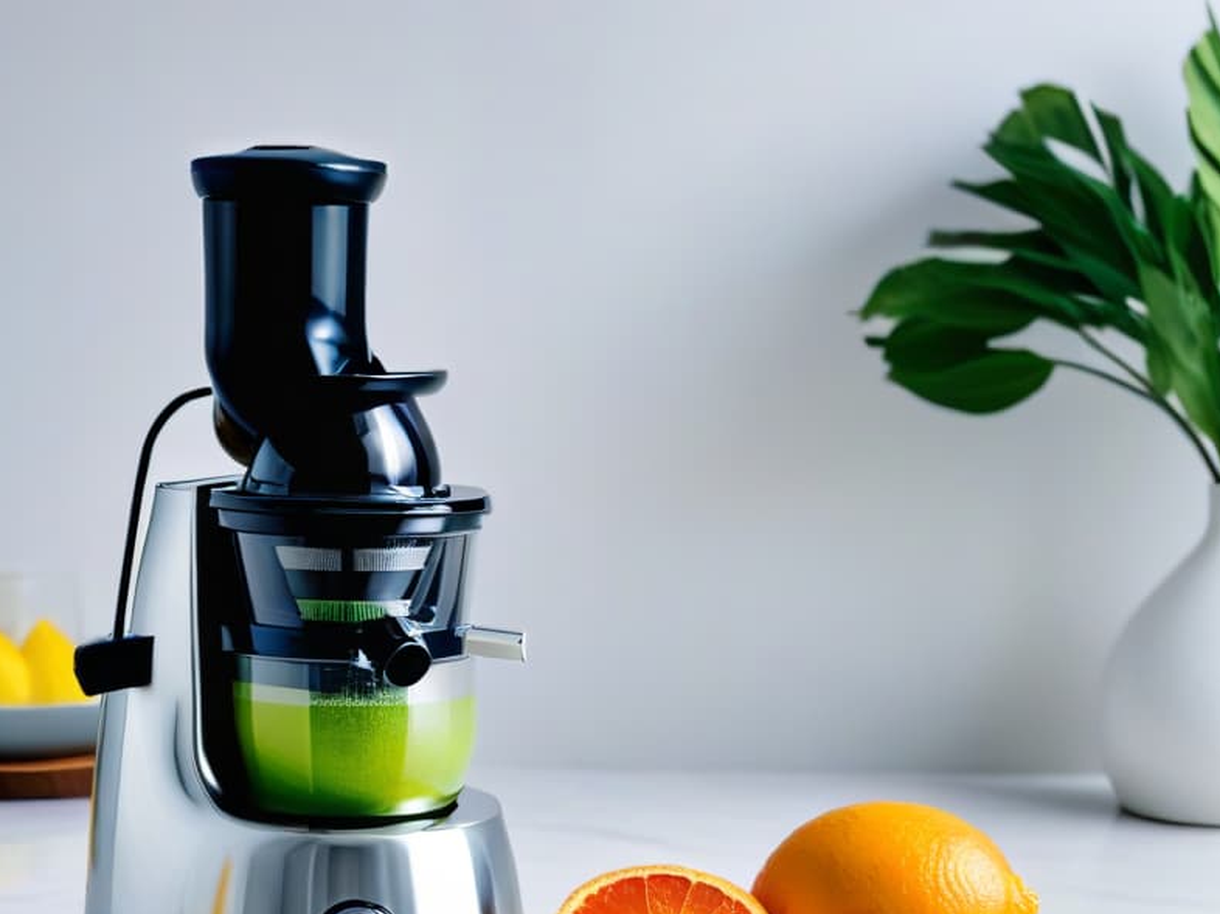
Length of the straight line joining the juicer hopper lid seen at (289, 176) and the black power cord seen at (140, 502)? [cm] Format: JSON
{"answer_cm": 14.0}
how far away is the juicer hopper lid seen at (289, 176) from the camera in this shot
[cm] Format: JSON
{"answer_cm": 98.9}
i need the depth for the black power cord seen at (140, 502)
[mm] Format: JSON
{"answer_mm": 1049}
